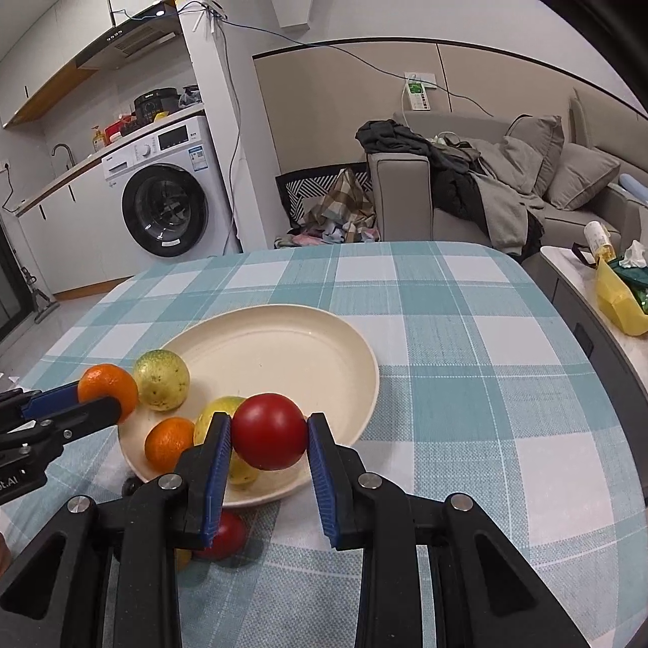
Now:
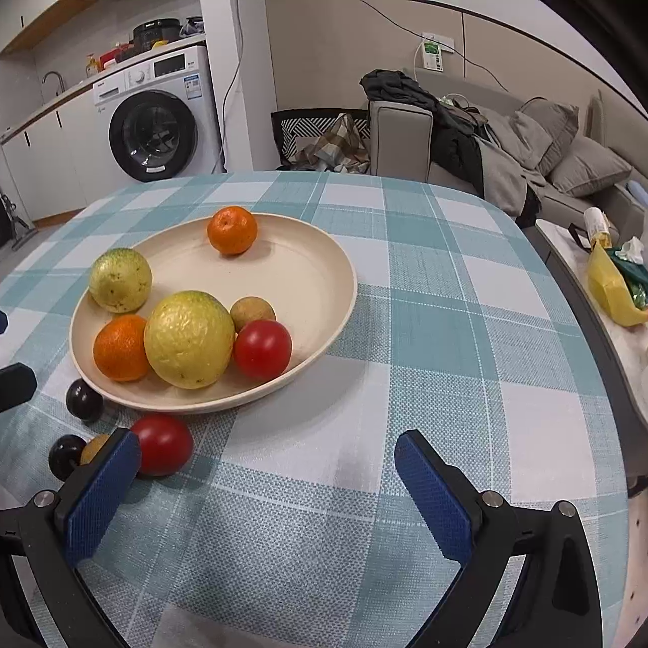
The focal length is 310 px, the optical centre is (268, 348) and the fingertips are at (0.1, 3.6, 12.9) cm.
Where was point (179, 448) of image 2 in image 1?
[232, 535]
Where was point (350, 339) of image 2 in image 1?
[377, 423]
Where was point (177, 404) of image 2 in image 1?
[227, 497]
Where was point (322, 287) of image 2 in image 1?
[346, 372]
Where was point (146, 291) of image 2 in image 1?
[185, 390]
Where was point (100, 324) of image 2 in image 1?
[146, 424]
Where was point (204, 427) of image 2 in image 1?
[253, 517]
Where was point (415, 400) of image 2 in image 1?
[438, 471]
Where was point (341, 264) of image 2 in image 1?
[361, 349]
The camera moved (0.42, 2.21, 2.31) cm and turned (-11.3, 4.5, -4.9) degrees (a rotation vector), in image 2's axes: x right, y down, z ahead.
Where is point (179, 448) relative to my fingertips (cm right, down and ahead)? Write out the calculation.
Match in image 1: (232, 535)
Lens distortion: large, but it mostly cancels out here
With the camera's turn undone = (232, 535) rotated by (11.3, -4.5, 4.9) degrees = (199, 457)
Parallax in x = 199 − 179 = 20 px
Pixels from centre = 199 − 268 = -69 px
Depth = (focal length × move right − pixels from centre × move ahead) ÷ parallax = (310 × 0.42 − (-69) × 2.31) ÷ 20 = (130.2 − (-159.39)) ÷ 20 = 289.59 ÷ 20 = 14.5 cm
Right of the camera ≈ -4.4 cm
Down from the camera ≈ 5.0 cm
From the fingertips = (right, down, depth) − fingertips = (-4.4, 5.0, 14.5) − (0.1, 3.6, 12.9) = (-4.5, 1.4, 1.6) cm
Between the fingers? maybe
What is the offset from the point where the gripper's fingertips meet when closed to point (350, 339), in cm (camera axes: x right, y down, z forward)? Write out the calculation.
Match in image 1: (377, 423)
Lens distortion: too large to triangulate
Estimated depth ≈ 19.2 cm
Right of the camera ≈ 5.3 cm
Down from the camera ≈ -0.5 cm
From the fingertips = (right, down, depth) − fingertips = (5.3, -0.5, 19.2) − (0.1, 3.6, 12.9) = (5.2, -4.1, 6.3) cm
Between the fingers? no
